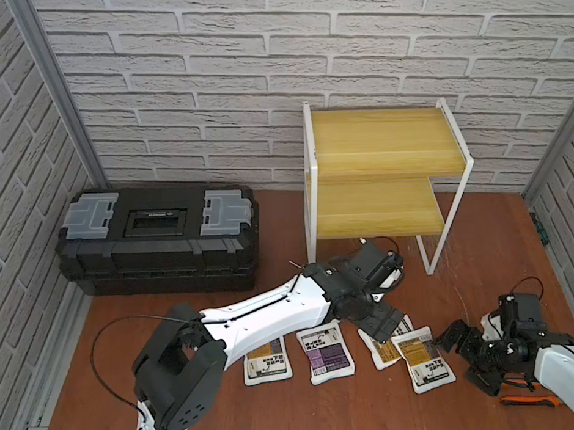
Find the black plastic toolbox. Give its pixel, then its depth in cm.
(112, 239), 90.4 cm
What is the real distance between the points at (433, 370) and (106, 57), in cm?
96.1
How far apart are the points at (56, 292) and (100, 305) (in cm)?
11.7
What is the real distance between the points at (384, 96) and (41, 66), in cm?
75.6
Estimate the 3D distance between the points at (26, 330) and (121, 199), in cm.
33.0
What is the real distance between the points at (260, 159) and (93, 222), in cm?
45.0
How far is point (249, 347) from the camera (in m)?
0.54
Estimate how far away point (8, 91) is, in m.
0.85
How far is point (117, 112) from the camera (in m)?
1.07
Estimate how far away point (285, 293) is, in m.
0.58
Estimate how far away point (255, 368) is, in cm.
90.3
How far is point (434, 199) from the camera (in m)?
1.01
